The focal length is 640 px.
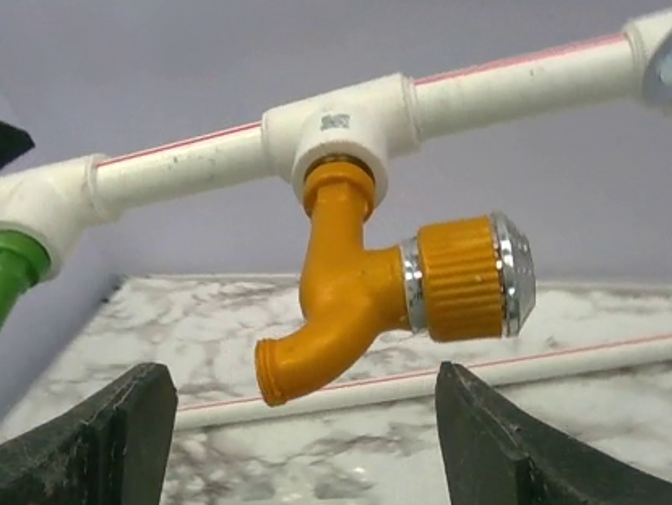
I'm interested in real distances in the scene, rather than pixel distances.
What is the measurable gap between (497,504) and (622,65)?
203 millimetres

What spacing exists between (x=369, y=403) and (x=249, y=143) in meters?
0.430

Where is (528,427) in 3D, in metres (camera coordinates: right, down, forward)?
(0.030, 0.028, 0.099)

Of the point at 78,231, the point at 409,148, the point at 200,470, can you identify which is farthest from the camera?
the point at 200,470

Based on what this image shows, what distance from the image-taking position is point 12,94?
864 mm

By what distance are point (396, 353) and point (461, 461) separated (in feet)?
1.936

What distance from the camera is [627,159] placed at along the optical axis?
2.009 feet

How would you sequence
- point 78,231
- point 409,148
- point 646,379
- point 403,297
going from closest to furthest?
1. point 403,297
2. point 409,148
3. point 78,231
4. point 646,379

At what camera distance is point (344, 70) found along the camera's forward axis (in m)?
0.663

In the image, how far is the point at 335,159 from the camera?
0.783 ft

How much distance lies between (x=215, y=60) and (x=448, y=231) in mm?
590

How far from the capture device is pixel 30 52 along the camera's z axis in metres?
0.805

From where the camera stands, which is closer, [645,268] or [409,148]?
[409,148]

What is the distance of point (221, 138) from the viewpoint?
0.280 m

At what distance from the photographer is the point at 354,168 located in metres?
0.234

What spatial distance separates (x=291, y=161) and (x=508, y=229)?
11.6 centimetres

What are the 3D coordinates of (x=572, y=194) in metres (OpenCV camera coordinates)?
(0.240, -0.059, 0.655)

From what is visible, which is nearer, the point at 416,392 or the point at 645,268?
the point at 416,392

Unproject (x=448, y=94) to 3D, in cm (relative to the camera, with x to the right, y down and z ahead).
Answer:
(4.4, -6.2, 25.7)

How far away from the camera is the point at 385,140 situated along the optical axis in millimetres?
254

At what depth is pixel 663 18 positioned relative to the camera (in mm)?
244

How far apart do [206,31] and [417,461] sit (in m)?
0.493

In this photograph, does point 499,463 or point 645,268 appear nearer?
point 499,463
